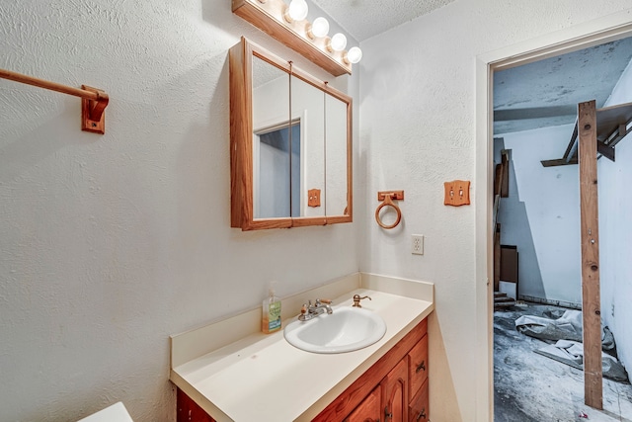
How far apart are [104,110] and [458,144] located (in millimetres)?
1477

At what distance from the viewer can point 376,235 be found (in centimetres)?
172

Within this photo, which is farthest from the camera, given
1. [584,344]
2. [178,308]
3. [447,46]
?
[584,344]

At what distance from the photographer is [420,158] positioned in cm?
156

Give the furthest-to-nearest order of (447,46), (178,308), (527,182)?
(527,182) > (447,46) > (178,308)

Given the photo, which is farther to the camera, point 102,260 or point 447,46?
point 447,46

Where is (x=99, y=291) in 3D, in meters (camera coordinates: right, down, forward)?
(-0.59, 0.22, 0.77)

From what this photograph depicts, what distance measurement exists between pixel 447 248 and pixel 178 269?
1.27m

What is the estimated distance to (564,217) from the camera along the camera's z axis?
3.62 m

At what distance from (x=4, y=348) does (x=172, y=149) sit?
2.06 ft

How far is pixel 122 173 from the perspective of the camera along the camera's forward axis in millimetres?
812

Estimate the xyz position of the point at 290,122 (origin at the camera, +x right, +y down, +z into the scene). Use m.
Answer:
(-0.11, -0.40, 1.26)

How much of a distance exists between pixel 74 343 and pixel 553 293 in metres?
4.81

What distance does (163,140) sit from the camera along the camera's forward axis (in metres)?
0.90

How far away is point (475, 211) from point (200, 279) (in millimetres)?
1286

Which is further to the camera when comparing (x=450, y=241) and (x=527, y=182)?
(x=527, y=182)

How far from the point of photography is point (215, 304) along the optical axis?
1037 mm

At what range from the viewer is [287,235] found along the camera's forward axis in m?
1.32

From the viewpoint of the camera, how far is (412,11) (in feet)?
4.99

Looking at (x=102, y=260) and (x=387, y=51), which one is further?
(x=387, y=51)

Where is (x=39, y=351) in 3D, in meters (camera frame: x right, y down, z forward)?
(-0.67, 0.34, 0.68)

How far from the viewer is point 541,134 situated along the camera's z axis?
12.3 feet

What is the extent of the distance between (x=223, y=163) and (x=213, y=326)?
59cm
